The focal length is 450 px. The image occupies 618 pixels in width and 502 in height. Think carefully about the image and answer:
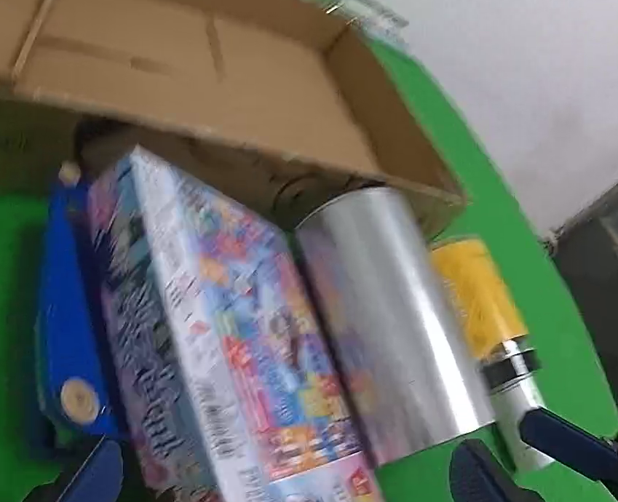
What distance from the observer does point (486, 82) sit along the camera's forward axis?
1.27 metres

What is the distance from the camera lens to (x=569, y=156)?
168.3 cm

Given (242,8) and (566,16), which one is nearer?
(242,8)

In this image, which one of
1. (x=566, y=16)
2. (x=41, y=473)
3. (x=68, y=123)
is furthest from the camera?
(x=566, y=16)

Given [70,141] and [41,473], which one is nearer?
[41,473]

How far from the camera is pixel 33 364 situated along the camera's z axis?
154 mm

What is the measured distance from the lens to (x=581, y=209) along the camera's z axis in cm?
208.9

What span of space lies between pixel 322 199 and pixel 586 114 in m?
1.71

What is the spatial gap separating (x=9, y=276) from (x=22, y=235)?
24 millimetres

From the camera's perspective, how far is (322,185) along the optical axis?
25.9cm

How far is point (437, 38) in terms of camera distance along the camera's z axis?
1.11 m

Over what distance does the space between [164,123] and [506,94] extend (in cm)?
142.3

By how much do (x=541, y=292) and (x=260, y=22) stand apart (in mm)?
461

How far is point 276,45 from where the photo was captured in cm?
49.0

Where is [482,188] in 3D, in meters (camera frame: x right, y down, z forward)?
(0.228, -0.086, 0.557)

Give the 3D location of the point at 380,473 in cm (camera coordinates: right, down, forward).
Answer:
(3.8, 11.4, 20.9)

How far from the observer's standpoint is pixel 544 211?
2000mm

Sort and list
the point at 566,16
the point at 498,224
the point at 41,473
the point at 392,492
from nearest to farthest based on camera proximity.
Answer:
the point at 41,473
the point at 392,492
the point at 498,224
the point at 566,16

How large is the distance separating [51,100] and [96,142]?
3.2 cm

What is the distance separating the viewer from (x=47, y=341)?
12.1cm

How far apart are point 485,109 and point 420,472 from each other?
1.40 meters

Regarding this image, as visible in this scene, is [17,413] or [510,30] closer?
[17,413]

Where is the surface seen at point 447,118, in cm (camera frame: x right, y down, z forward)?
(21.9, -21.5, 67.0)
